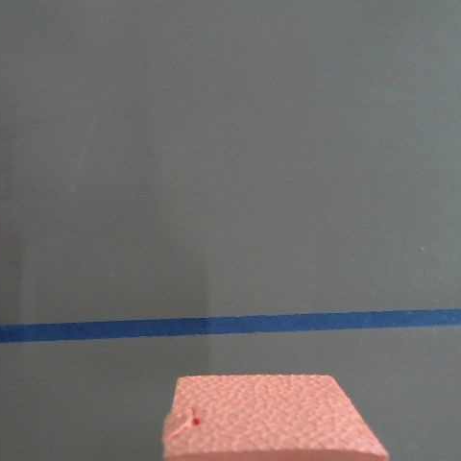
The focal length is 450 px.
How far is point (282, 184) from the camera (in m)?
0.26
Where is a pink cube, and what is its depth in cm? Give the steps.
Location: (249, 417)
Edges: (167, 417), (360, 417)
Apparent span = 360 − 167 = 193 px
Physical span ≈ 5.5 cm
Depth = focal length × physical span / apparent span = 450 × 5.5 / 193 = 12.8 cm
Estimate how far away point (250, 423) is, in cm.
12.3
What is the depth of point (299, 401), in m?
0.14
